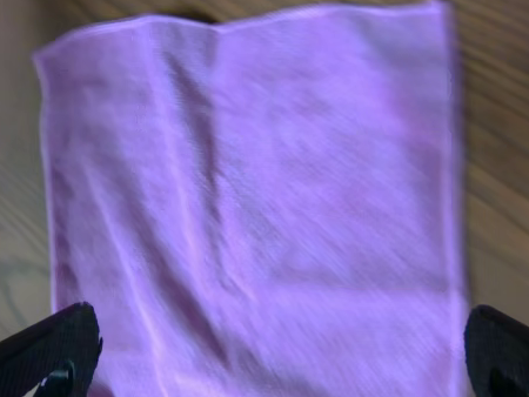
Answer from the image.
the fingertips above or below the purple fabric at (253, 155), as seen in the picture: Below.
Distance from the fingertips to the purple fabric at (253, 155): 16.3 centimeters.
